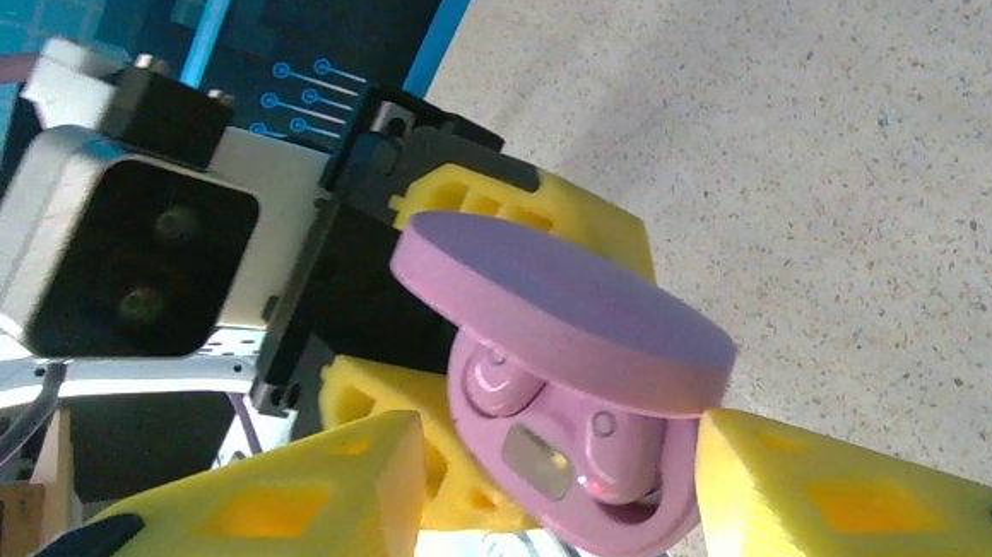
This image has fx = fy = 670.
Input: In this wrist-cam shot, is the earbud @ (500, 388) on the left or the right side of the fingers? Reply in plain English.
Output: The side of the gripper that the earbud @ (500, 388) is on is the left.
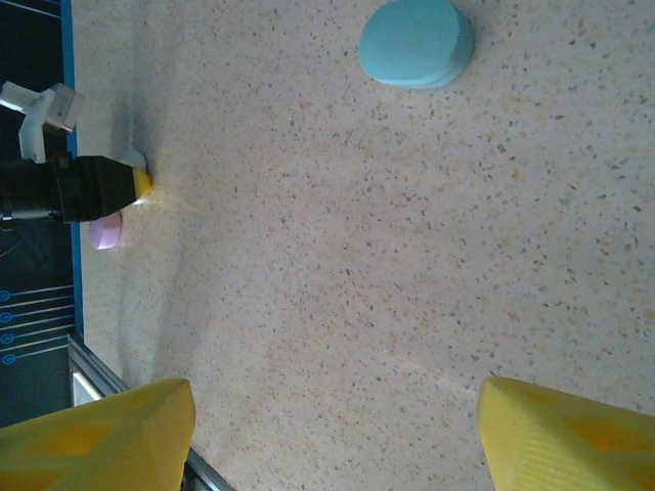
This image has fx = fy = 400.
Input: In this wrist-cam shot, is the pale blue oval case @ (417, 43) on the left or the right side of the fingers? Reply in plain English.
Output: The side of the gripper that the pale blue oval case @ (417, 43) is on is the right.
